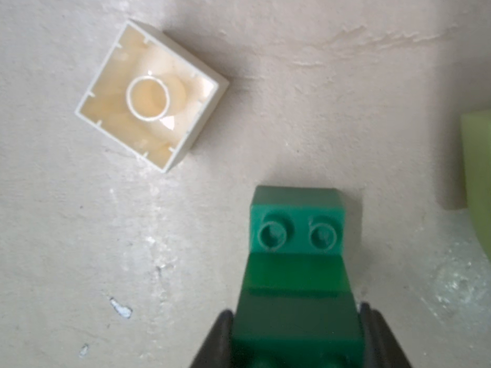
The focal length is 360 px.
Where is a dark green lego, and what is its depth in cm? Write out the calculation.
Pixel: (297, 333)
Edges: (234, 320), (359, 325)
Size in the image = sqrt((359 - 234)**2 + (325 - 320)**2) = 125 px
Physical size ~ 3.1 cm
Distance from the camera = focal length * physical size / size in the image = 360 * 3.1 / 125 = 8.9 cm
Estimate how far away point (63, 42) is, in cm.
12.1
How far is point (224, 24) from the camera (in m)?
0.12
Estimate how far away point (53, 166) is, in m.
0.13
